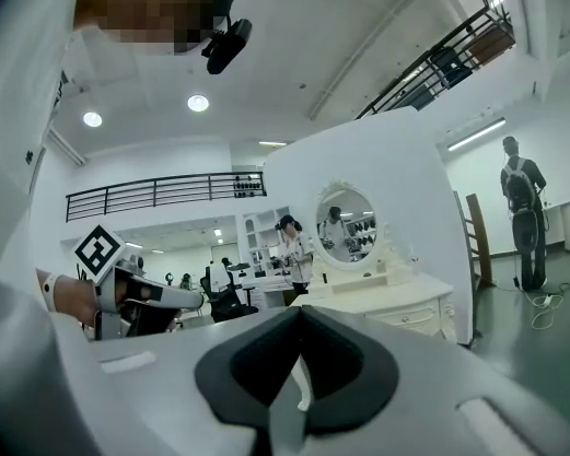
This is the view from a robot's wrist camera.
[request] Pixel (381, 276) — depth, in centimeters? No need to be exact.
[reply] 96
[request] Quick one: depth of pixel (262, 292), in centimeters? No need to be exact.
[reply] 238
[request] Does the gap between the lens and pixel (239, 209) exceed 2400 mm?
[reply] yes
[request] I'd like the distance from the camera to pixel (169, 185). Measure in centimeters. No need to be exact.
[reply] 387
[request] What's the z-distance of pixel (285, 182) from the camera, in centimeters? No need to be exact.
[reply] 297
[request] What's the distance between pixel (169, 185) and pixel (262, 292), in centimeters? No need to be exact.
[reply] 373
